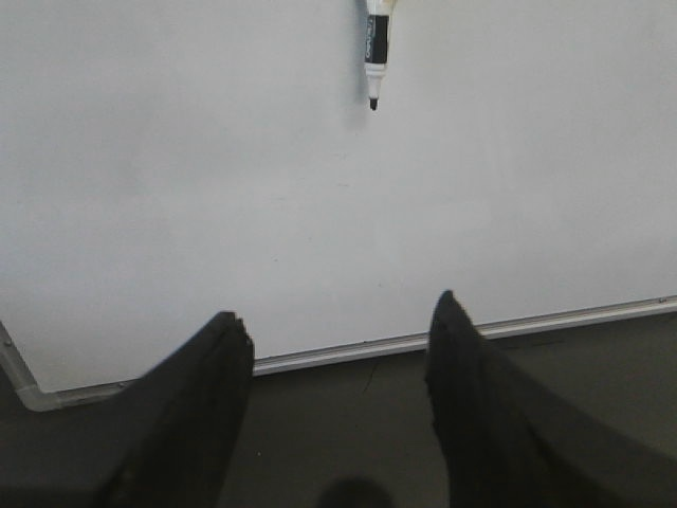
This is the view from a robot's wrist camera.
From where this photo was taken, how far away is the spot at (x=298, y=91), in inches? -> 13.9 inches
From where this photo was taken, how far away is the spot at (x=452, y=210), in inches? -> 15.9 inches
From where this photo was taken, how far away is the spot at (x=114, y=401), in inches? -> 3.2 inches
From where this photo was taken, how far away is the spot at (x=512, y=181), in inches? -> 15.6 inches
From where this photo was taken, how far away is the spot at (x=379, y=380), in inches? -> 17.7 inches
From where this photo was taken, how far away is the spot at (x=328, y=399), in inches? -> 17.4 inches
